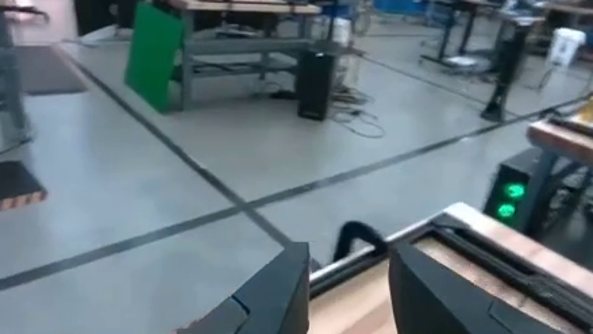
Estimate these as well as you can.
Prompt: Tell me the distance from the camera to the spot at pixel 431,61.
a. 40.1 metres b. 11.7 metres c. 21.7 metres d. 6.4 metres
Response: d. 6.4 metres

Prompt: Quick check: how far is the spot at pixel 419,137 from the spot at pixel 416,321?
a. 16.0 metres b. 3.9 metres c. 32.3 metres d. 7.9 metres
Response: b. 3.9 metres

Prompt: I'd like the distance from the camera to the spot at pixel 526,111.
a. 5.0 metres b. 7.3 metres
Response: a. 5.0 metres

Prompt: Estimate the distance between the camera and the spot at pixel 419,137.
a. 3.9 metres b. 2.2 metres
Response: a. 3.9 metres

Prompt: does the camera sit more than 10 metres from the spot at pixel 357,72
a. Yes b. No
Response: b. No

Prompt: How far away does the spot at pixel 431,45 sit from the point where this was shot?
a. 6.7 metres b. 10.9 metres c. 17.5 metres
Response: a. 6.7 metres

